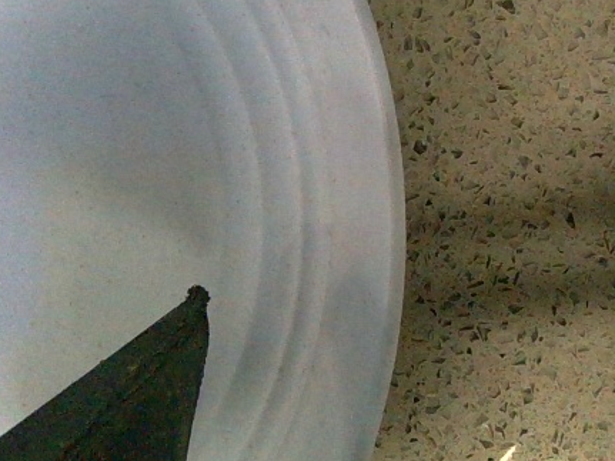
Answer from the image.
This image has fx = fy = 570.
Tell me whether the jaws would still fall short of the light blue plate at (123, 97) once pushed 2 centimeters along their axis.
yes
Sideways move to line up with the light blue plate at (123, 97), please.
2.4 inches to the left, approximately.
